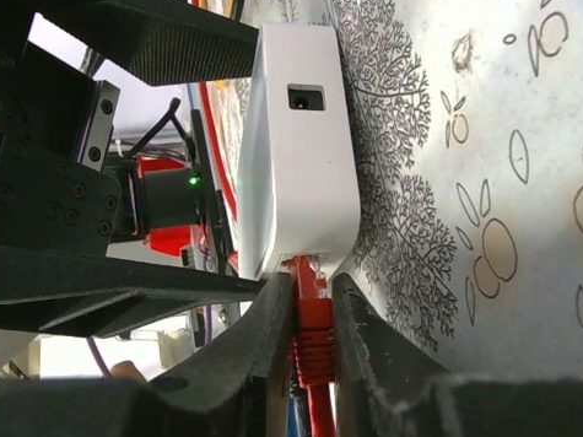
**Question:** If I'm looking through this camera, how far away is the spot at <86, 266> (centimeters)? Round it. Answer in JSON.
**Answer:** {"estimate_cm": 15}

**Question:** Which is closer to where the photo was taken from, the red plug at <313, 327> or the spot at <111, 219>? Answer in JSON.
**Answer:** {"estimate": "red plug at <313, 327>"}

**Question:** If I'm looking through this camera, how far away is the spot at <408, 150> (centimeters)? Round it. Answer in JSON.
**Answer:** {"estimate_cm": 12}

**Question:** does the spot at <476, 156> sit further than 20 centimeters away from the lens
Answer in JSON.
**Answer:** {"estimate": false}

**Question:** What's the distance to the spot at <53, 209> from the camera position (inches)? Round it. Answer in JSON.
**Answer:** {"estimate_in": 7}

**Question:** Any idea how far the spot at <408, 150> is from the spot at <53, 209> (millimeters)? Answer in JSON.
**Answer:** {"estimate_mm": 130}

